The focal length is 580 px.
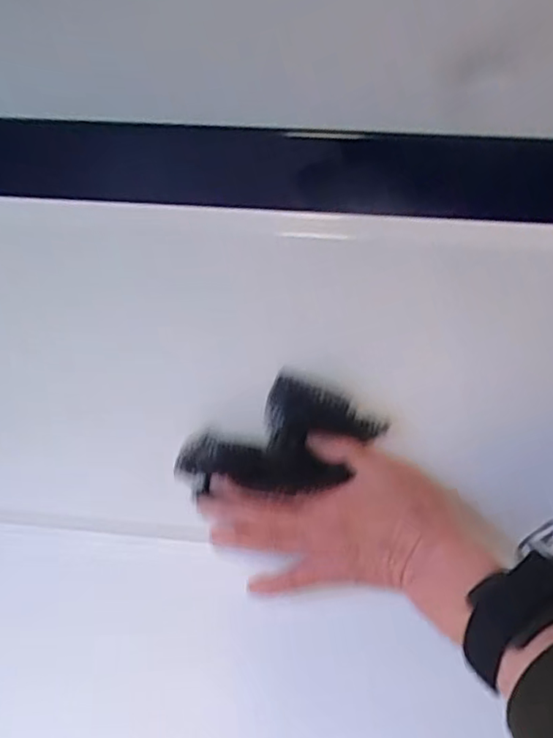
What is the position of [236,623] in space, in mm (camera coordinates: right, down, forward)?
(-30, 190, 435)

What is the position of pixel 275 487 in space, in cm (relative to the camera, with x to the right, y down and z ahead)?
(-0.1, 7.5, 36.7)

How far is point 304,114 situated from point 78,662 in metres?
0.427

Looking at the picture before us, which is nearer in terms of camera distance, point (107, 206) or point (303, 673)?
point (107, 206)

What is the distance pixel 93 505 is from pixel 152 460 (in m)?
0.054

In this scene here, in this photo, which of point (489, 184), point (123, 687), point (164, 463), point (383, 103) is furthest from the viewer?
point (123, 687)

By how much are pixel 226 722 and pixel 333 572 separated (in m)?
0.179

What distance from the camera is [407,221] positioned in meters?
0.352

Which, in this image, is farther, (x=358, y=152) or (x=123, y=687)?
(x=123, y=687)

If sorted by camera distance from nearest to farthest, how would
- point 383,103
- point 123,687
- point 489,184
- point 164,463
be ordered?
point 383,103 < point 489,184 < point 164,463 < point 123,687

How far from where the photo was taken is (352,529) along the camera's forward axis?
1.187 ft

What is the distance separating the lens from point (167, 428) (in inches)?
16.02

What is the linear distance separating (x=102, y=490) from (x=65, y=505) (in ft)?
0.092

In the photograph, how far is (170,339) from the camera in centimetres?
38.4

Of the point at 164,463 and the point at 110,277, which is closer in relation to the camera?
the point at 110,277

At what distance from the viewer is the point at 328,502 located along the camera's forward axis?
0.367m

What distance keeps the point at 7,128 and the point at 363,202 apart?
0.230 m

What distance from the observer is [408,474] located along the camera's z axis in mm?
364

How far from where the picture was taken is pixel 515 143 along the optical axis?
1.136 ft

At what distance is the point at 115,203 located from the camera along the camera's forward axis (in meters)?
0.360

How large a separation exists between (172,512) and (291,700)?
178mm

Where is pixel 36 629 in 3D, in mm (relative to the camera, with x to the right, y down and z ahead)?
(-186, 202, 451)

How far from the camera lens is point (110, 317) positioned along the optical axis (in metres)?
0.381
